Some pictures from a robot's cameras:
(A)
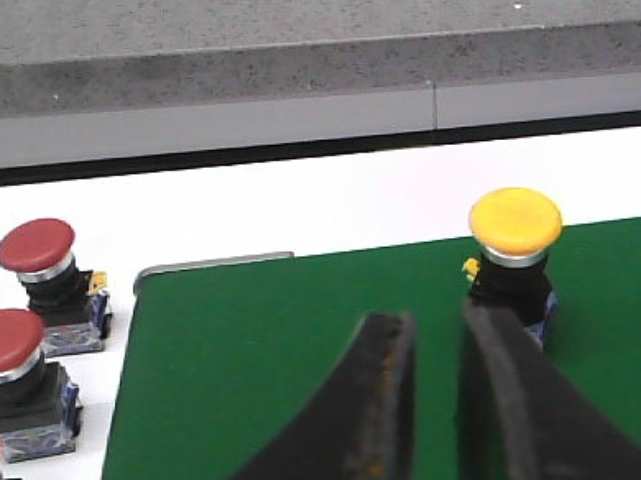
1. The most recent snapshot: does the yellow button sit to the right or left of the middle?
right
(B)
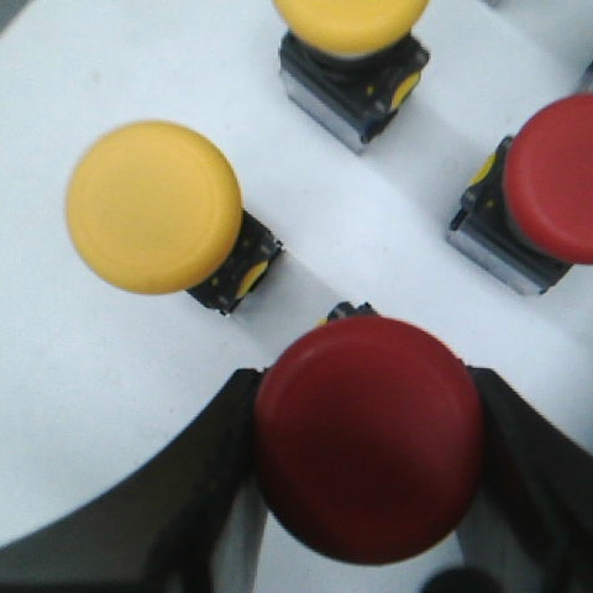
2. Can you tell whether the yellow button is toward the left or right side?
left
